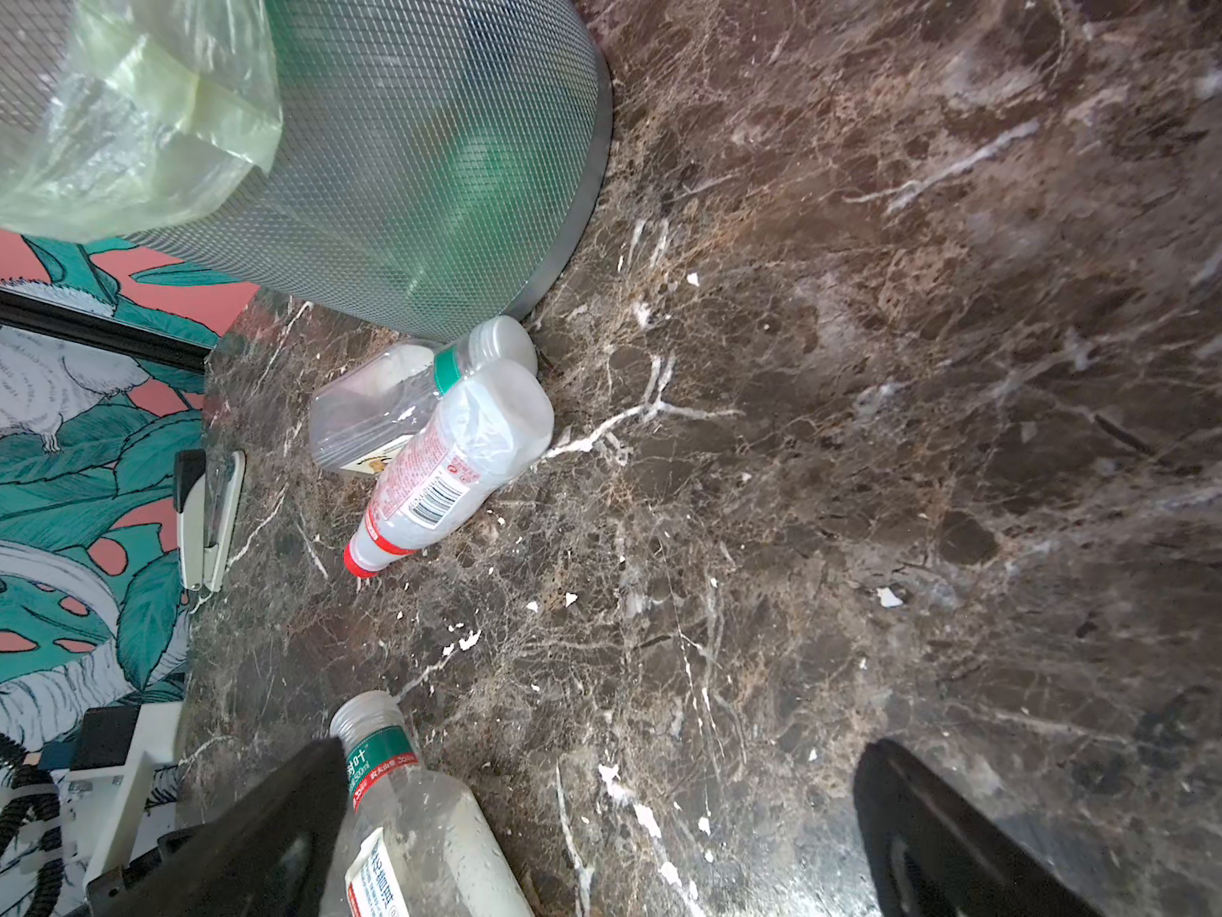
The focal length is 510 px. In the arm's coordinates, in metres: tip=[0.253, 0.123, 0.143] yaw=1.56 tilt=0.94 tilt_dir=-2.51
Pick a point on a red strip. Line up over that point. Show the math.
Red strip: at (397, 762)
Going straight down, the gripper lands at: (814, 687)
Offset right in the picture ≈ -0.202 m
Offset up in the picture ≈ -0.045 m
Picture right, in the arm's axes = (cos(yaw), sin(yaw)) = (cos(1.56), sin(1.56)) = (0.011, 1.000)
Picture up, in the arm's axes = (-sin(yaw), cos(yaw)) = (-1.000, 0.011)
Move = offset right × picture right + offset up × picture up = -0.202 × (0.011, 1.000) + (-0.045) × (-1.000, 0.011) = (0.043, -0.202) m
Goal = tip + move = (0.253, 0.123) + (0.043, -0.202) = (0.296, -0.079) m
Length of the move = √(0.043² + (-0.202)²) = 0.207 m
Lined up to begin with (within 0.02 m)? 0.207 ≥ 0.02, so no
